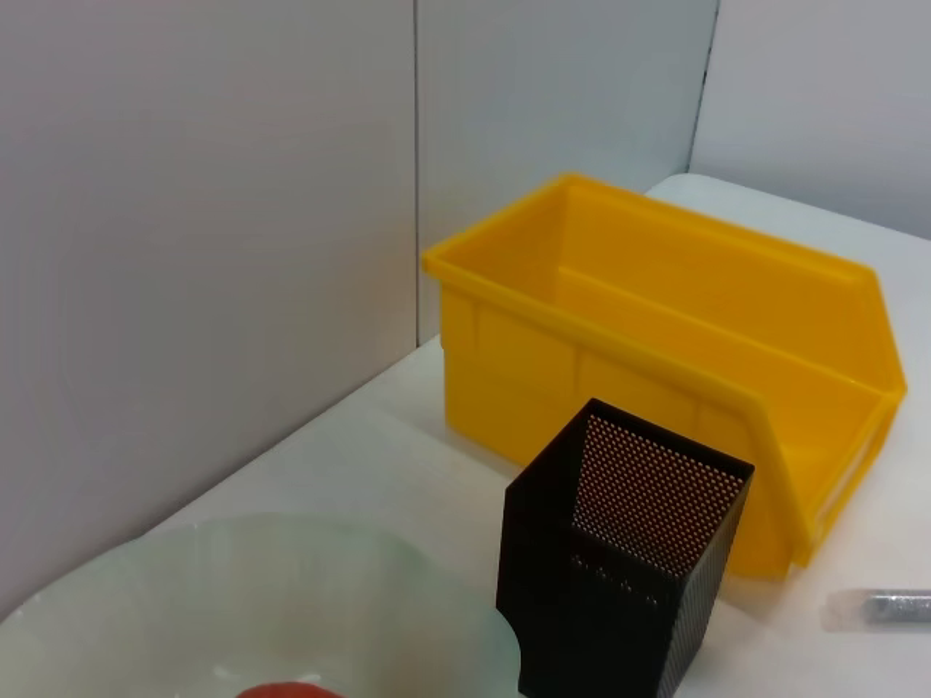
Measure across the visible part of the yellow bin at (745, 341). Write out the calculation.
Physical span ≈ 25.2 cm
Edges: (446, 241), (875, 457)
Span in the image = √((875 − 446)² + (457 − 241)²) = 480 px
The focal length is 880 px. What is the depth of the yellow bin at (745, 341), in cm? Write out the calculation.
Distance = focal length × physical span / span in the image = 880 × 25.2 / 480 = 46.2 cm
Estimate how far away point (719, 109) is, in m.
0.834
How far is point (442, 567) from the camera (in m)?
0.363
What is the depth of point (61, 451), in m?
0.393
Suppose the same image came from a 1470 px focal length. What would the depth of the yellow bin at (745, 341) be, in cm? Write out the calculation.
Distance = focal length × physical span / span in the image = 1470 × 25.2 / 480 = 77.2 cm
